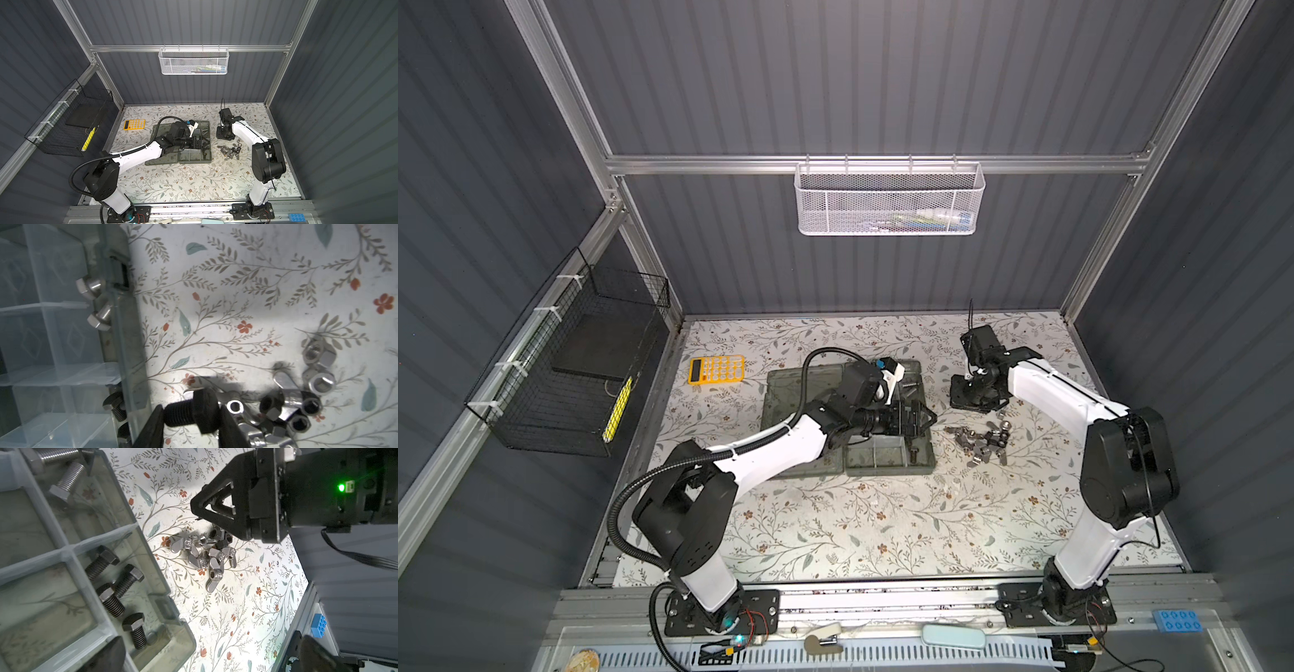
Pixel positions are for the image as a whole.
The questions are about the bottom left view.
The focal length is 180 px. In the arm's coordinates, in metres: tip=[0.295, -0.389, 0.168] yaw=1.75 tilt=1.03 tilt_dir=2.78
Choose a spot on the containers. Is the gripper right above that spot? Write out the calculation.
Containers: at (65, 551)
Where the gripper would land: (128, 632)
Offset right in the image ≈ -0.069 m
Offset up in the image ≈ 0.059 m
Image right, in the arm's axes = (cos(yaw), sin(yaw)) = (cos(1.75), sin(1.75)) = (-0.178, 0.984)
Image up, in the arm's axes = (-sin(yaw), cos(yaw)) = (-0.984, -0.178)
Move = offset right × image right + offset up × image up = -0.069 × (-0.178, 0.984) + 0.059 × (-0.984, -0.178) = (-0.046, -0.078) m
Goal = tip + move = (0.295, -0.389) + (-0.046, -0.078) = (0.249, -0.467) m
Length of the move = √((-0.046)² + (-0.078)²) = 0.091 m
Lined up (within 0.02 m)? 0.091 ≥ 0.02, so no
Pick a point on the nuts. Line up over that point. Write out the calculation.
Nuts: at (207, 551)
Where the gripper would land: (128, 632)
Offset right in the image ≈ 0.118 m
Offset up in the image ≈ 0.113 m
Image right, in the arm's axes = (cos(yaw), sin(yaw)) = (cos(1.75), sin(1.75)) = (-0.178, 0.984)
Image up, in the arm's axes = (-sin(yaw), cos(yaw)) = (-0.984, -0.178)
Move = offset right × image right + offset up × image up = 0.118 × (-0.178, 0.984) + 0.113 × (-0.984, -0.178) = (-0.132, 0.096) m
Goal = tip + move = (0.295, -0.389) + (-0.132, 0.096) = (0.163, -0.293) m
Length of the move = √((-0.132)² + 0.096²) = 0.163 m
Lined up before the move (within 0.02 m)? 0.163 ≥ 0.02, so no
